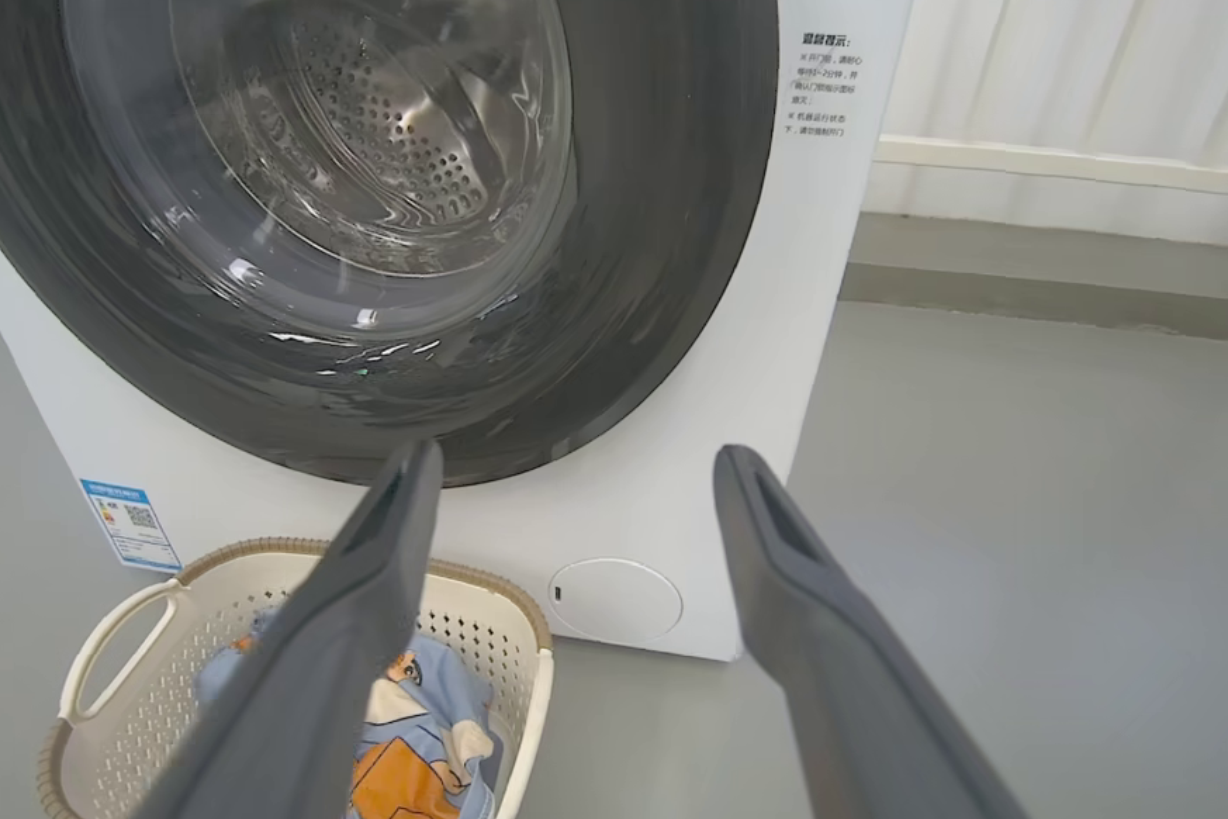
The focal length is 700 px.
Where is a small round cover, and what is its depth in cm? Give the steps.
Location: (615, 595)
Opposite edges: (545, 592), (682, 609)
Apparent size = sqrt((682 - 545)**2 + (609 - 592)**2) = 138 px
True size ~ 10.5 cm
Distance = focal length * true size / apparent size = 700 * 10.5 / 138 = 53.3 cm
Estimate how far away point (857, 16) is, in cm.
29.9
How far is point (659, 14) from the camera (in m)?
0.28
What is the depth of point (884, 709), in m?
0.06
